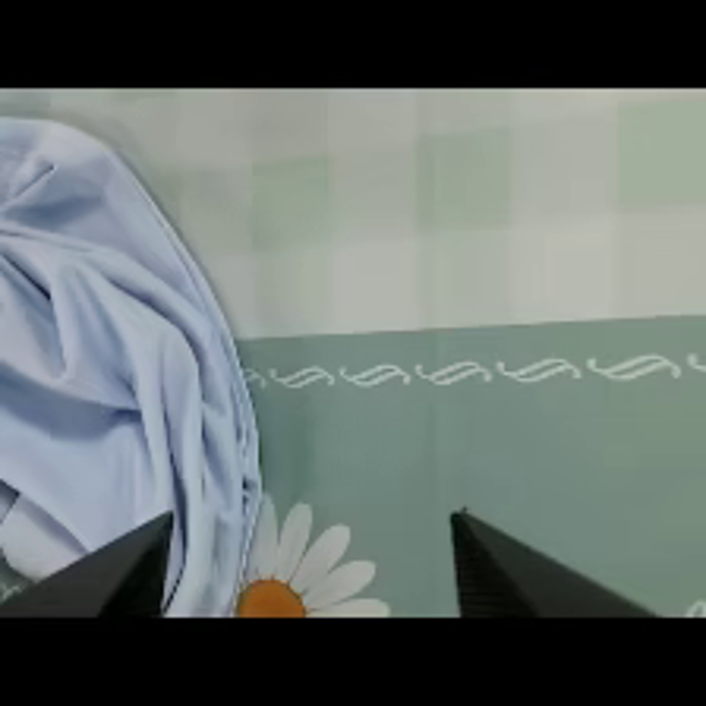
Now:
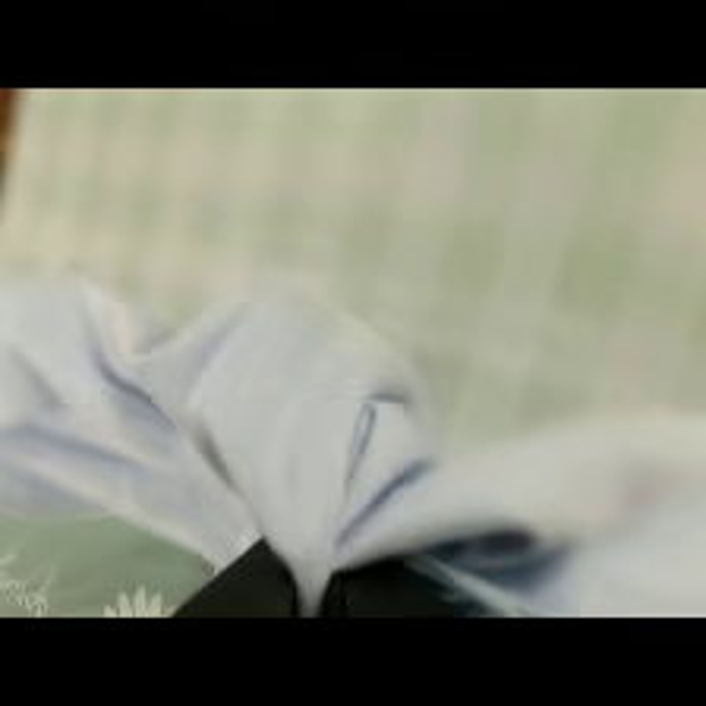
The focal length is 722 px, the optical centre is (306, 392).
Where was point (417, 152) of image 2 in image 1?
out of view
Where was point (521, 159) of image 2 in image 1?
out of view
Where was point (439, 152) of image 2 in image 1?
out of view
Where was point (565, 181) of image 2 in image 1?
out of view
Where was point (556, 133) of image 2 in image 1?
out of view
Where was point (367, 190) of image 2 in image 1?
out of view
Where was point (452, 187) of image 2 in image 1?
out of view
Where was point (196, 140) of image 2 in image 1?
out of view
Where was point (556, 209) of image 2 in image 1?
out of view
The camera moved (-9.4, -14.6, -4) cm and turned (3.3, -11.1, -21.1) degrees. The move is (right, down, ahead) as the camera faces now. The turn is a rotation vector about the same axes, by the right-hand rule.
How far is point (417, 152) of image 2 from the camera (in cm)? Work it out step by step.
Same point in image 1: out of view, so can't triangulate
Depth by eye ≈ 46.3 cm
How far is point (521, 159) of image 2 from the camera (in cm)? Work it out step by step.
Same point in image 1: out of view, so can't triangulate
Depth by eye ≈ 42.3 cm
